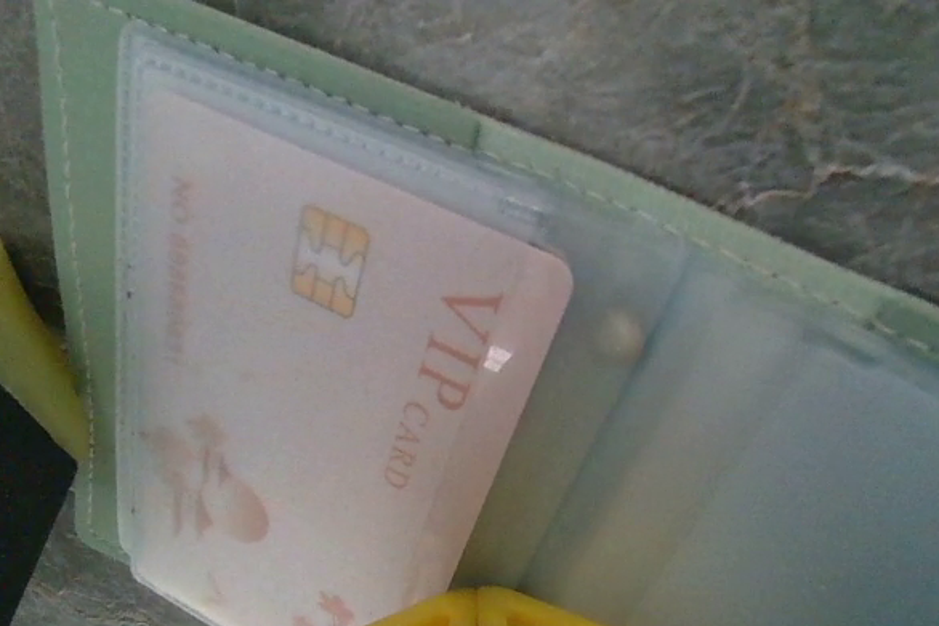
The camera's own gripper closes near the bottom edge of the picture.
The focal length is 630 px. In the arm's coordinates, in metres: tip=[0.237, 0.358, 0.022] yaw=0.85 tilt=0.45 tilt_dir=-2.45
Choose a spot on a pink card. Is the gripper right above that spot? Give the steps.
Pink card: at (326, 434)
Going straight down, the gripper lands at: (484, 603)
Gap right in the picture: about -0.025 m
Gap up in the picture: about 0.025 m
Picture right, in the arm's axes = (cos(yaw), sin(yaw)) = (cos(0.85), sin(0.85)) = (0.660, 0.751)
Picture up, in the arm's axes = (-sin(yaw), cos(yaw)) = (-0.751, 0.660)
Move = gap right * picture right + gap up * picture up = -0.025 * (0.660, 0.751) + 0.025 * (-0.751, 0.660) = (-0.035, -0.002) m
New position = tip + move = (0.237, 0.358) + (-0.035, -0.002) = (0.202, 0.356) m
Distance to move = sqrt((-0.035)^2 + (-0.002)^2) = 0.035 m
Lined up (within 0.02 m)? 0.035 >= 0.02, so no
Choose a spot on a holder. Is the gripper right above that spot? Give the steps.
Holder: at (76, 192)
Going straight down, the gripper lands at: (484, 603)
Gap right in the picture: about -0.069 m
Gap up in the picture: about 0.059 m
Picture right, in the arm's axes = (cos(yaw), sin(yaw)) = (cos(0.85), sin(0.85)) = (0.660, 0.751)
Picture up, in the arm's axes = (-sin(yaw), cos(yaw)) = (-0.751, 0.660)
Move = gap right * picture right + gap up * picture up = -0.069 * (0.660, 0.751) + 0.059 * (-0.751, 0.660) = (-0.090, -0.013) m
New position = tip + move = (0.237, 0.358) + (-0.090, -0.013) = (0.147, 0.345) m
Distance to move = sqrt((-0.090)^2 + (-0.013)^2) = 0.091 m
Lined up (within 0.02 m)? 0.091 >= 0.02, so no
